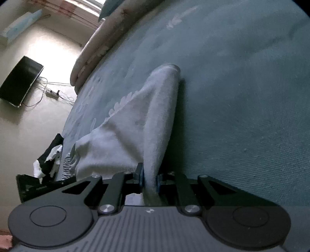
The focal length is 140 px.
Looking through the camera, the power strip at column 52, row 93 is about 1604 millimetres away.
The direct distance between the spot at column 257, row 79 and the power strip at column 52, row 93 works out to 2145 millimetres.
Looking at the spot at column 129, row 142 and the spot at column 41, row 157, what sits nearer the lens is the spot at column 129, row 142.
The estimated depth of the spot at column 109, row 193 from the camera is 69 millimetres.
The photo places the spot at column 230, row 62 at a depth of 126 millimetres.
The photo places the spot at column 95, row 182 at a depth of 77 millimetres.
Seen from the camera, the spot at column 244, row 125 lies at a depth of 96 millimetres.
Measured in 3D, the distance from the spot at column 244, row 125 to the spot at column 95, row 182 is 116 millimetres.
